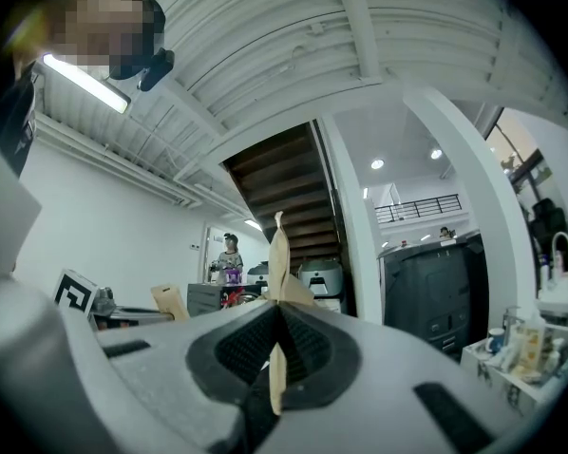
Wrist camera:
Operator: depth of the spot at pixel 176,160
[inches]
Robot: It's roughly 70.1 inches from the lens.
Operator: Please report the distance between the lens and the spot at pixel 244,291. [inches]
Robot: Somewhere near 47.6 inches.
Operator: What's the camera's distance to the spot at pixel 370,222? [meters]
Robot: Depth: 1.804 meters.
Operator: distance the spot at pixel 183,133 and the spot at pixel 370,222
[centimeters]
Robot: Looks like 273.6 centimeters.
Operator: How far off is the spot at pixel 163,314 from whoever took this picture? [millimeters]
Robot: Looks like 169 millimeters.
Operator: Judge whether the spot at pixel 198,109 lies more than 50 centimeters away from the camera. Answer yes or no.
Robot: Yes
